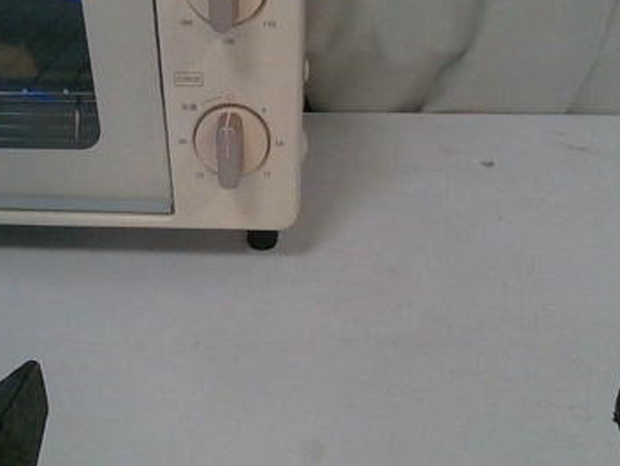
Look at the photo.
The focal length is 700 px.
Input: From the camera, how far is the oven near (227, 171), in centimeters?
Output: Around 31.9 centimeters.
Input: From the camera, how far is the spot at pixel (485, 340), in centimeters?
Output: Around 34.1 centimeters.
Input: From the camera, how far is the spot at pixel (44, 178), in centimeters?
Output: Around 34.3 centimeters.
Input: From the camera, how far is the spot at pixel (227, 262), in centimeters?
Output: Around 38.2 centimeters.
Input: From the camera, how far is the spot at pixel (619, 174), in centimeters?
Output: Around 48.8 centimeters.
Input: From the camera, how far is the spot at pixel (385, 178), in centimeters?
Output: Around 47.0 centimeters.
